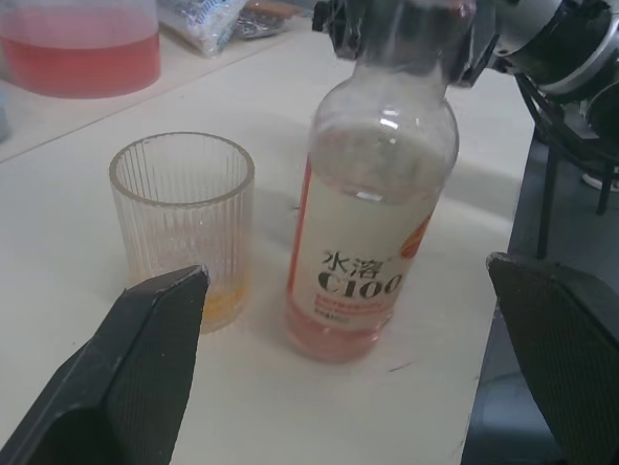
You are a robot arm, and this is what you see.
<question>Of the two, the point at (24, 37) and the point at (461, 424), which is closest to the camera? Answer in a sentence.</question>
<answer>When the point at (24, 37) and the point at (461, 424) are compared by distance to the camera, the closer is the point at (461, 424).</answer>
<question>Where along the depth axis is the point at (306, 368), counting from the camera, in inches? Answer in a sentence.</question>
<answer>From where the picture was taken, the point at (306, 368) is about 8.7 inches away.</answer>
<question>Along the viewing direction, how far away is the point at (294, 269), in inches? Answer in a sentence.</question>
<answer>The distance from the camera to the point at (294, 269) comes out to 8.3 inches.</answer>
<question>Give the 3D distance separating the point at (31, 48) and the point at (294, 269). Answer in inches. Answer in a sentence.</question>
<answer>A string stretched from the point at (31, 48) to the point at (294, 269) would measure 14.7 inches.</answer>
<question>Estimate, in the real 3D scene, the distance from the point at (306, 368) to the point at (343, 381). Answer in inches. Answer in a sentence.</question>
<answer>A straight line from the point at (306, 368) to the point at (343, 381) would be 0.8 inches long.</answer>
<question>What is the depth value of the point at (270, 344), in inches? Answer in a sentence.</question>
<answer>The point at (270, 344) has a depth from the camera of 9.1 inches.</answer>
<question>Which is further into the scene, the point at (31, 48) or the point at (343, 381)? Answer in a sentence.</question>
<answer>Given the point at (31, 48) and the point at (343, 381), the farther one from the lens is the point at (31, 48).</answer>
